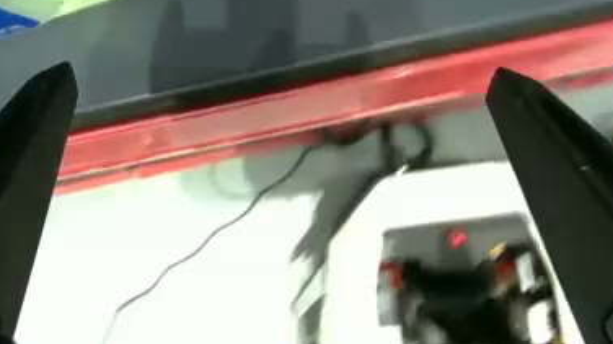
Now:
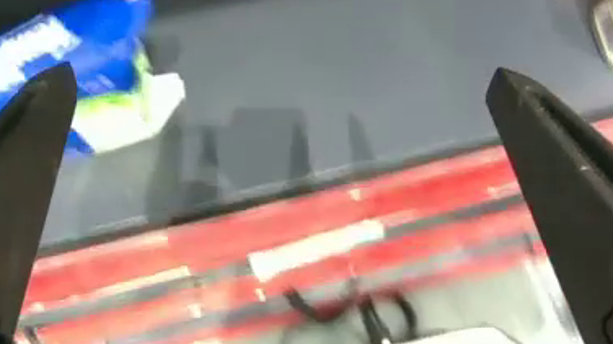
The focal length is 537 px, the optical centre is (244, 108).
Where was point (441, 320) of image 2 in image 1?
[458, 144]
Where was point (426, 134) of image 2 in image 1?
[478, 3]
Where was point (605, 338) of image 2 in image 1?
on the gripper
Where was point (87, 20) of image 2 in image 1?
out of view
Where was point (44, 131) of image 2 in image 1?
on the gripper
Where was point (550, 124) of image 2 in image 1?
on the gripper
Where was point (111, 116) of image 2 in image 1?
out of view
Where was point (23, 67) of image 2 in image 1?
out of view
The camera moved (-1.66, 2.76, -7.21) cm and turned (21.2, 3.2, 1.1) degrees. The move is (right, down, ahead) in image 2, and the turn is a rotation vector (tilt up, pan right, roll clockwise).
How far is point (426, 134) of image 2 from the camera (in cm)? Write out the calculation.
Same point in image 1: (478, 3)
Lens distortion: small
Corrected for the turn = (478, 3) rotated by (-21.2, -3.2, -1.1) degrees = (442, 200)
Disparity in y = 200 - 134 = 66 px
Pixels from centre = 200 - 108 = 92 px
Depth = (focal length * move down - pixels from centre * move ahead) / disparity = (537 * 2.76 - 92 * (-7.21)) / 66 = (1482.12 - (-663.32)) / 66 = 2145.44 / 66 = 32.5 cm
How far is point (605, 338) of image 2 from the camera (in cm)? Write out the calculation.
Same point in image 1: it moves with the camera, so can't triangulate
Depth by eye ~ 8.7 cm
